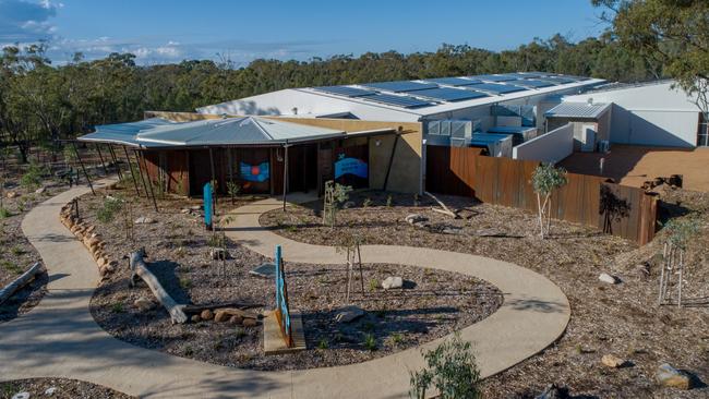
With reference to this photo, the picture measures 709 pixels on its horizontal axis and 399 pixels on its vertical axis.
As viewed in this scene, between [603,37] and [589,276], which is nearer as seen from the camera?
[589,276]

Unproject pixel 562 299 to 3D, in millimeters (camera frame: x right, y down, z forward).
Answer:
(4406, 2116, 12477)

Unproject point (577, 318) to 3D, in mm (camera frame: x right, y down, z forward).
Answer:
(4342, 2325, 11453)

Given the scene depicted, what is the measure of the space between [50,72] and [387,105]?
25.3m

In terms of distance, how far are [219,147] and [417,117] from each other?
27.8 ft

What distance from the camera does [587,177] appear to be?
18.0 metres

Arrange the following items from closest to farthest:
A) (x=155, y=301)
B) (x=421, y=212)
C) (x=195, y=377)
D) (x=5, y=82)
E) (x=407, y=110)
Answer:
(x=195, y=377)
(x=155, y=301)
(x=421, y=212)
(x=407, y=110)
(x=5, y=82)

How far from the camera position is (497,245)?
643 inches

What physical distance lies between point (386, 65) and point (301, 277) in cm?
6271

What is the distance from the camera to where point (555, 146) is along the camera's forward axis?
3038 cm

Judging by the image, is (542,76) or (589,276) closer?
(589,276)

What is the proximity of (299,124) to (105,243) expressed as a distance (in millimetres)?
9858

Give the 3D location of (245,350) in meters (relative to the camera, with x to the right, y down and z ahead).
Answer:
(-1.86, 2.59, 10.09)

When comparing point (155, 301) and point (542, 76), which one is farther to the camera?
point (542, 76)

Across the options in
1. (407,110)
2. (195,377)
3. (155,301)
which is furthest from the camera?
(407,110)

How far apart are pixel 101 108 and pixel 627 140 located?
3519cm

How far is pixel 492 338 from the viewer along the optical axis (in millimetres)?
10586

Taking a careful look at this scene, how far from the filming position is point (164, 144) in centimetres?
2012

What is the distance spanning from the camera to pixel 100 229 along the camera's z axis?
700 inches

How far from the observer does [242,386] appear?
29.4ft

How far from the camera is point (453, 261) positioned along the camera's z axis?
1498 centimetres

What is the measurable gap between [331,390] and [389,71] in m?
60.5

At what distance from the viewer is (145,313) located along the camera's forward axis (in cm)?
1165
